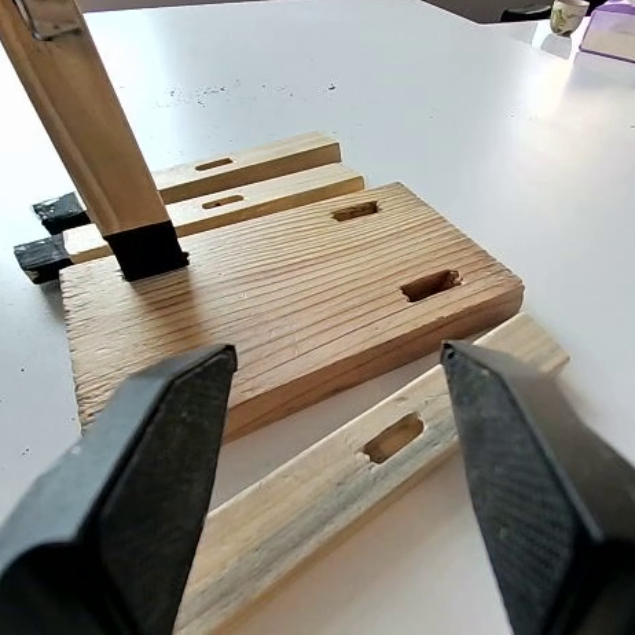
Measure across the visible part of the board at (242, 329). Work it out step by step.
Physical span ≈ 20.8 cm
Endpoints: (75, 373), (501, 262)
Apparent span = √((501 − 75)² + (373 − 262)²) = 440 px
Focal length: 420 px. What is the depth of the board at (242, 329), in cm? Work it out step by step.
Distance from the camera = focal length × physical span / apparent span = 420 × 20.8 / 440 = 19.9 cm
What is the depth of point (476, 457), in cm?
8.4
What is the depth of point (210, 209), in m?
0.268
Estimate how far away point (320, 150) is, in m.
0.333
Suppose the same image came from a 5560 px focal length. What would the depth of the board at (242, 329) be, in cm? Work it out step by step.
Distance from the camera = focal length × physical span / apparent span = 5560 × 20.8 / 440 = 262.8 cm
